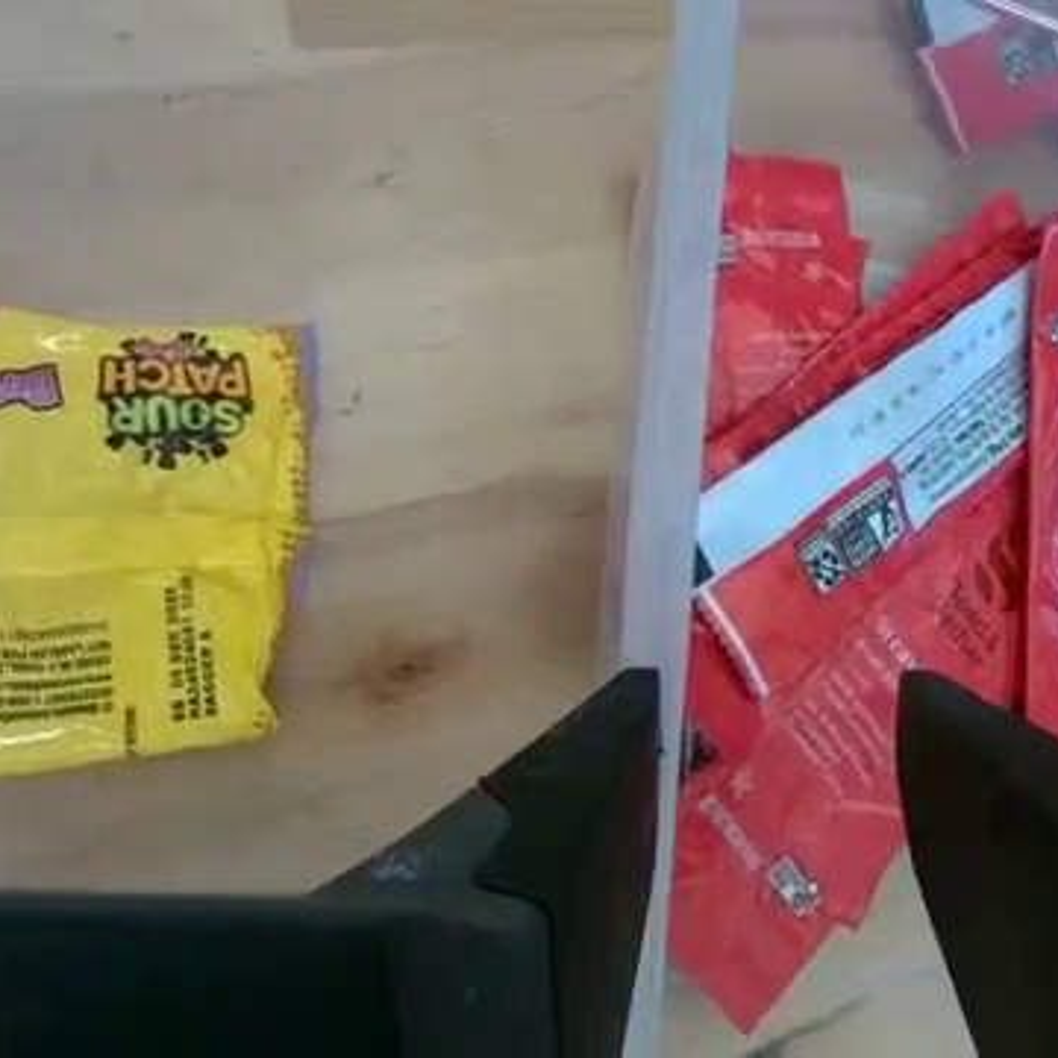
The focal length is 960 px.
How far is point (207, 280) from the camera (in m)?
0.176
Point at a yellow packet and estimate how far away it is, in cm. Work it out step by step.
Pixel: (36, 545)
Endpoints: (16, 774), (53, 320)
Span in the image = sqrt((53 - 16)**2 + (774 - 320)**2) = 456 px
True span ~ 7.5 cm
Distance = focal length * true span / span in the image = 960 * 7.5 / 456 = 15.8 cm
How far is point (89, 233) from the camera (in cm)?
16.9
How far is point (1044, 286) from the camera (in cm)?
23.3
